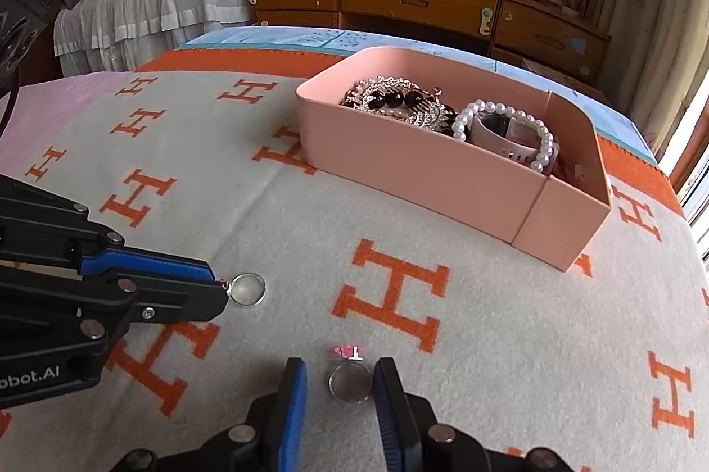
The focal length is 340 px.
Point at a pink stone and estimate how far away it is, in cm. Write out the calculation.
Position in the image: (351, 380)
Edges: (349, 345), (349, 403)
Span in pixels = 403 - 345 = 58 px
True span ~ 2.3 cm
Depth = focal length * true span / span in pixels = 340 * 2.3 / 58 = 13.5 cm
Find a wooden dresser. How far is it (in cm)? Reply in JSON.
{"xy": [427, 9], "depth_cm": 76.5}
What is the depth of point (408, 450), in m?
0.074
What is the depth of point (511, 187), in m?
0.142
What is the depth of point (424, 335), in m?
0.139
